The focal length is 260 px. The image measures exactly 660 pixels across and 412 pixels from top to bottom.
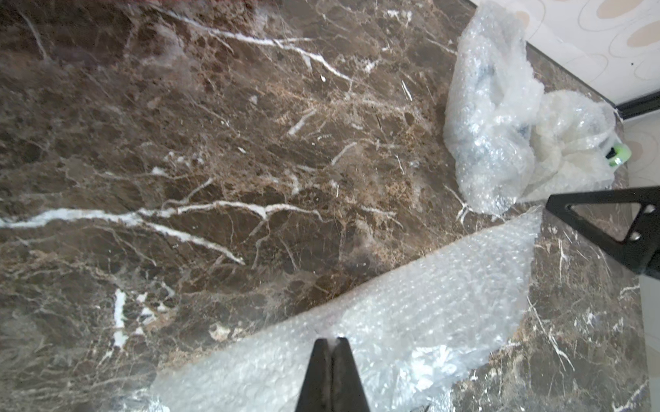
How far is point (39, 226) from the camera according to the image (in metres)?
0.178

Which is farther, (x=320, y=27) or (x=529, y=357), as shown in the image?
(x=529, y=357)

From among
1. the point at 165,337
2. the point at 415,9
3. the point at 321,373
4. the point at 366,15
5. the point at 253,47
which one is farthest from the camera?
the point at 415,9

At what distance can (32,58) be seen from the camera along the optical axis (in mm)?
188

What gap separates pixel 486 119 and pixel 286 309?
280 millimetres

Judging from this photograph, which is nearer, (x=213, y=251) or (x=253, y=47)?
(x=213, y=251)

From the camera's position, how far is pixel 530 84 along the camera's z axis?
29.8cm

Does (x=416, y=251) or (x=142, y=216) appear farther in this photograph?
(x=416, y=251)

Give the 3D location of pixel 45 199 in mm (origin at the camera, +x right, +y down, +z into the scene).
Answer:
(-201, -4, 181)

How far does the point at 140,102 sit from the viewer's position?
0.695 ft

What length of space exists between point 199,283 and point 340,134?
19.5 centimetres

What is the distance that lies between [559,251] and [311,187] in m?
0.446

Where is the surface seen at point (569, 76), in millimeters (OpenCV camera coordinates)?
(524, -266, 560)

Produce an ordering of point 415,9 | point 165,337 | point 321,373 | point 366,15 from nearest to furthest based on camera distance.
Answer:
point 321,373 < point 165,337 < point 366,15 < point 415,9

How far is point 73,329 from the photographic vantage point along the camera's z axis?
0.178 m

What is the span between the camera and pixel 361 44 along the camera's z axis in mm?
314

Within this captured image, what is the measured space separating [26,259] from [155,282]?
78 mm

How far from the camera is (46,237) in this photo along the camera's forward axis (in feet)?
0.587

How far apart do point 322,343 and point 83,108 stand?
0.243 metres

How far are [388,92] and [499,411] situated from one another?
410mm

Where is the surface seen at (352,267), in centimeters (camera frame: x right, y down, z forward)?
(2.4, 6.1, 27.1)

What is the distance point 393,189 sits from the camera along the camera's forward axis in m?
0.306

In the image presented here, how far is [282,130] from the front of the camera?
25.9 cm
